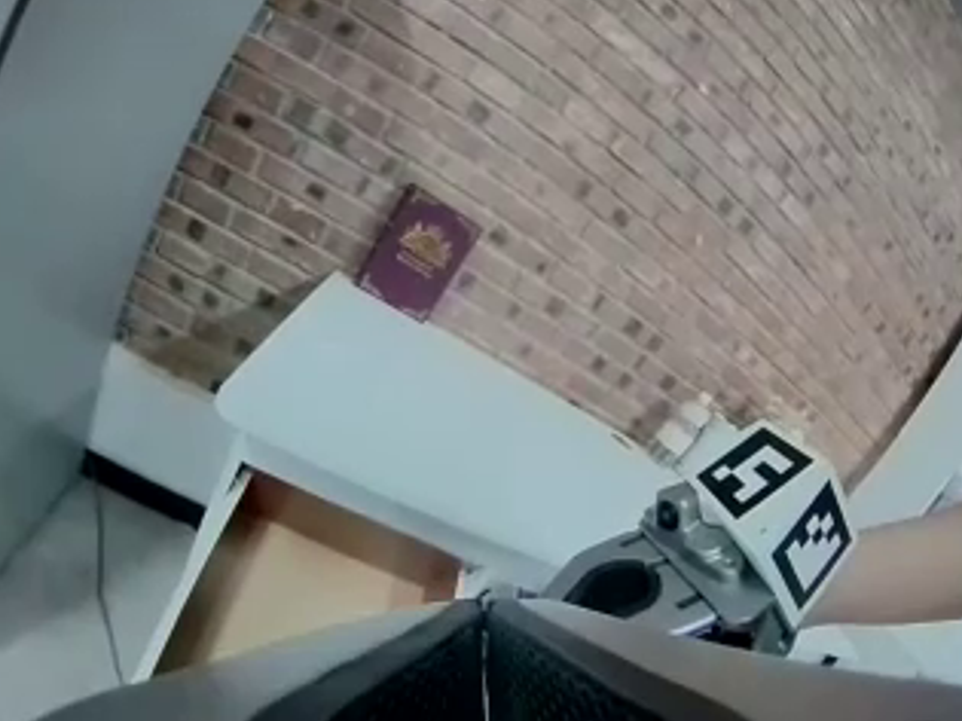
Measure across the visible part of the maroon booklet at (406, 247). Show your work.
Actual size ≈ 15.5 cm
Endpoints: (382, 233), (452, 275)
Size in the image = √((452 - 382)² + (275 - 233)²) = 82 px
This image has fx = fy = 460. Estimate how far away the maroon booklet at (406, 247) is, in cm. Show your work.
Distance = focal length × actual size / size in the image = 460 × 15.5 / 82 = 87.0 cm
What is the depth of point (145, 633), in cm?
71.7
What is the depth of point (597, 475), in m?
0.766
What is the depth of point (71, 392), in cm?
69.0
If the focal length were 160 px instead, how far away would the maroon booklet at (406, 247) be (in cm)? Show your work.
Distance = focal length × actual size / size in the image = 160 × 15.5 / 82 = 30.2 cm
